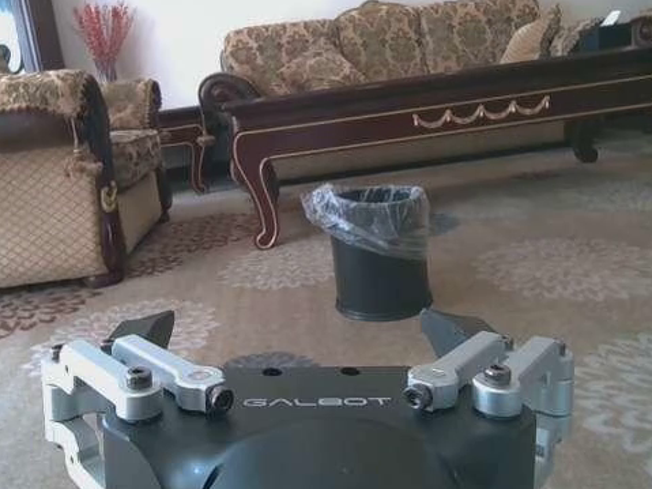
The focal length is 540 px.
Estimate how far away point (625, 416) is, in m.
0.77
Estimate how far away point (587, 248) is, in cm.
143.4
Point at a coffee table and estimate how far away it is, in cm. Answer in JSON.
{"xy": [474, 109], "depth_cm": 178.3}
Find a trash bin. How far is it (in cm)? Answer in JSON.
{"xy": [377, 249], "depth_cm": 115.4}
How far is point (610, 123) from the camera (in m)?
3.22
